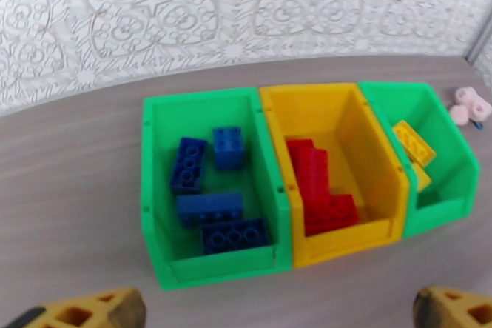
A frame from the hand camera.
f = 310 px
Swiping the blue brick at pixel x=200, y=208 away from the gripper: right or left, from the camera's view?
Left
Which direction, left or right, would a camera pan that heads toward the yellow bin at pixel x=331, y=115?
Right
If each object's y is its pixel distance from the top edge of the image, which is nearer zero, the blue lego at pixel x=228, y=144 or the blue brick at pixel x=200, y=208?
The blue lego
